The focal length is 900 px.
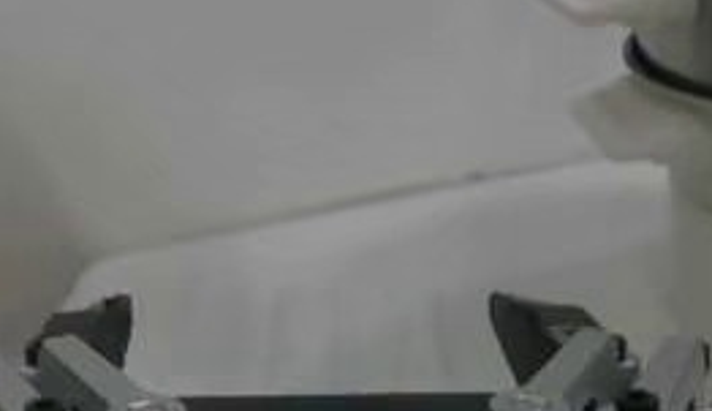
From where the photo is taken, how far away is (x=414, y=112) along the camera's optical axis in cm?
72.0

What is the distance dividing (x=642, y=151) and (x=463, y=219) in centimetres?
29.5

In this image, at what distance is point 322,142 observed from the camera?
729 mm

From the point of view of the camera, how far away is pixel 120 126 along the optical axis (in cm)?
72.5

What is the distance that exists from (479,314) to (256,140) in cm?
26.6

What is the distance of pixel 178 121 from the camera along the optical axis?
2.370ft

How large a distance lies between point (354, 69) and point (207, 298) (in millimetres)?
214

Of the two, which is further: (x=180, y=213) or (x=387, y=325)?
(x=180, y=213)

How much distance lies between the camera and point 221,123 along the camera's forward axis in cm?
72.4

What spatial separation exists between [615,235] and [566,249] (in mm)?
33

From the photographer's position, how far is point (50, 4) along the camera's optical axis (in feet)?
2.257

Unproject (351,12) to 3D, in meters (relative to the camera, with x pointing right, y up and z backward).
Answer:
(-0.004, 0.151, -0.691)

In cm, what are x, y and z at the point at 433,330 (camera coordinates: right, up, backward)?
(4.3, -7.1, -53.8)

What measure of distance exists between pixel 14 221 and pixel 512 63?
0.438m

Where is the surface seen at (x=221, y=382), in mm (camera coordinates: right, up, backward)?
(-80, -102, -531)

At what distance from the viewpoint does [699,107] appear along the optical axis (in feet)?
1.186

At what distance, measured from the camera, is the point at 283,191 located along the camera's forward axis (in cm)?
74.4

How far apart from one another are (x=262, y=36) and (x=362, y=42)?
3.14 inches

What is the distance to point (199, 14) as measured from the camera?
69.1cm

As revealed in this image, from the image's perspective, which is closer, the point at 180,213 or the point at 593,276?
the point at 593,276
